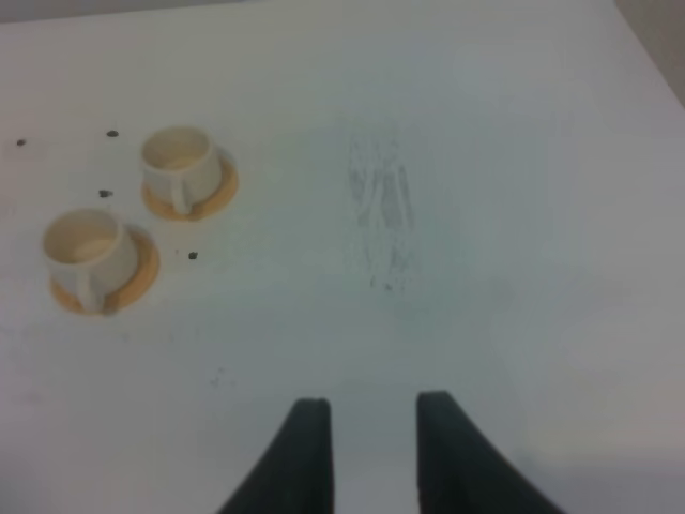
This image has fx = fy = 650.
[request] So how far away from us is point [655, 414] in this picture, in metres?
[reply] Maybe 0.341m.
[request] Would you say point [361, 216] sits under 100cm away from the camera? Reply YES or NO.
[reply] YES
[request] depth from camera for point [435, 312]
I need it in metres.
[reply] It's 0.385m away.
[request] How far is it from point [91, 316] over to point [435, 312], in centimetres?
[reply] Straight line: 20.4cm.
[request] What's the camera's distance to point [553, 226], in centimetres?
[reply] Roughly 42.3cm.
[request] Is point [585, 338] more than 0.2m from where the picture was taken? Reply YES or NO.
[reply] YES
